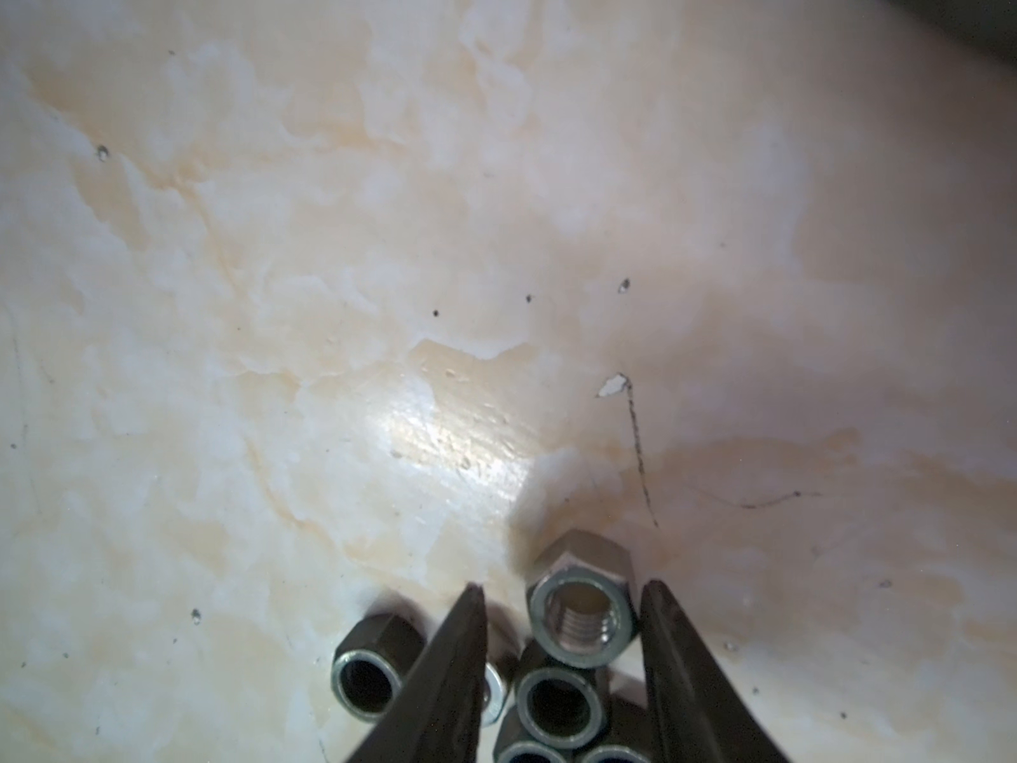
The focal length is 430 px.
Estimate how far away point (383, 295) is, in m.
0.104
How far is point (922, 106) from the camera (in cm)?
7.9
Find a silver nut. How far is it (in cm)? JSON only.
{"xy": [560, 695], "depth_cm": 10.4}
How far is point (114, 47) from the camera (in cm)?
10.7
